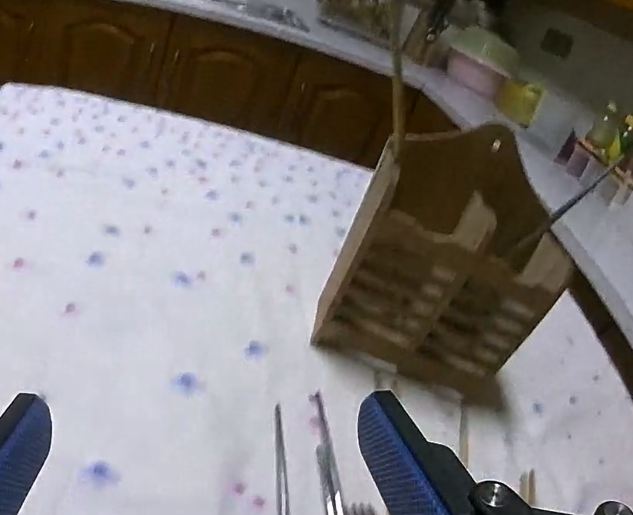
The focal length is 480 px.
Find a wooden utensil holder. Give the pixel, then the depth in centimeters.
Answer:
[442, 266], 29.3 centimeters

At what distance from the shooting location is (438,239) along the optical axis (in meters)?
0.284

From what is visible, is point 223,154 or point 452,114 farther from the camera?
point 452,114

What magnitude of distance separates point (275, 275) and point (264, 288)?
0.023 meters

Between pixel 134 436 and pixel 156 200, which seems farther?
pixel 156 200

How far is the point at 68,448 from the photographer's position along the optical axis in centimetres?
20.0

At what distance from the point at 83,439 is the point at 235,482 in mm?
82

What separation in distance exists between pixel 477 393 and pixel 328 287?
15.2 centimetres

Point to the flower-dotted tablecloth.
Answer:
(84, 258)

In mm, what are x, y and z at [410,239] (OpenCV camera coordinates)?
(57, -11, 285)

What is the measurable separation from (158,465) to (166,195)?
0.260 metres

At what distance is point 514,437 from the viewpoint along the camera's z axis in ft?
1.117

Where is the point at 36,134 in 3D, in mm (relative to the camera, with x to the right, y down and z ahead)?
(-275, -129, 412)

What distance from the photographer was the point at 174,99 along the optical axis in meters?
1.217

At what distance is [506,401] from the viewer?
373 mm

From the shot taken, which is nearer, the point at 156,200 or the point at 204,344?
the point at 204,344

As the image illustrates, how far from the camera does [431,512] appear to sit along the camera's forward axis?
0.255ft

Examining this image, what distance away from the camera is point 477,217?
30.4cm

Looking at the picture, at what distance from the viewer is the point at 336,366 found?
1.075 feet
